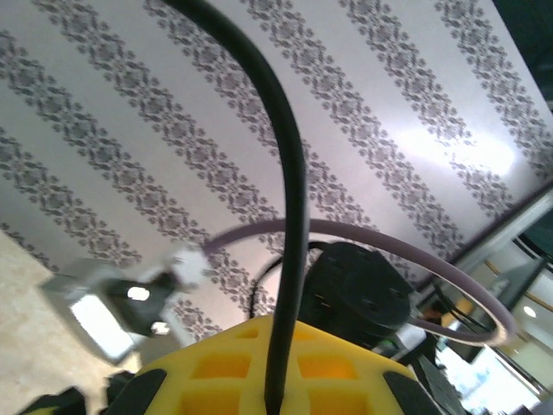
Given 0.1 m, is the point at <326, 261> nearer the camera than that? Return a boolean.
false

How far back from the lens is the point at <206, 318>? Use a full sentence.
In camera coordinates, the point at <206, 318> has a depth of 73.4 cm.

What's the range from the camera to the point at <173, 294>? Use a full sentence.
The distance from the camera to the point at <173, 294> is 14.9 cm.

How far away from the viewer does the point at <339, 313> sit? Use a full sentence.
In this image, the depth of the point at <339, 313> is roughly 15.8 cm.

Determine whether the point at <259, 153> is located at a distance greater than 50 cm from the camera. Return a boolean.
true

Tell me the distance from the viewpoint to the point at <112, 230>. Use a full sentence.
The range from the camera to the point at <112, 230> is 66.8 cm.

